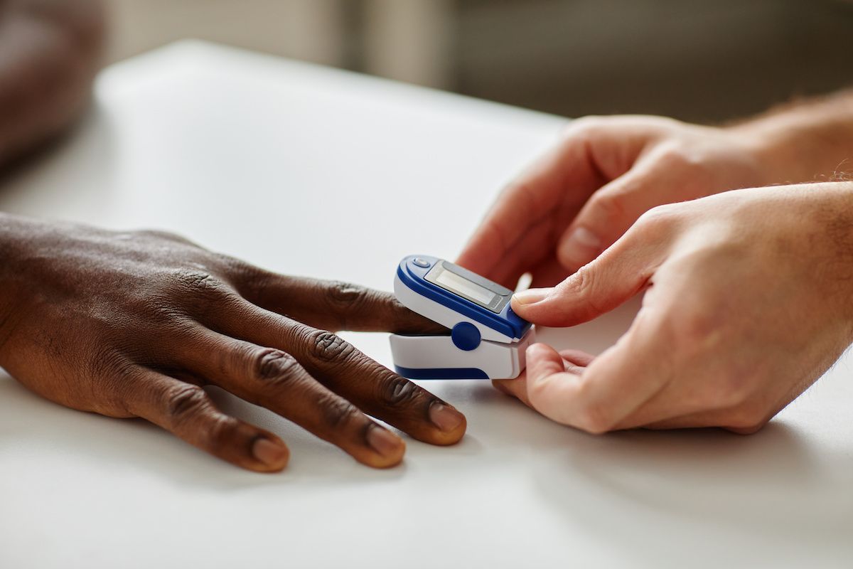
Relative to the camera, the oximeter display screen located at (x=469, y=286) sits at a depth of 51 cm.
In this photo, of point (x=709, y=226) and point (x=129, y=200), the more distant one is point (x=129, y=200).
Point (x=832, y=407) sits 50 cm from the camera.
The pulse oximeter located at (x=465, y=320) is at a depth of 49 cm.
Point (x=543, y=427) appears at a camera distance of 49 cm.
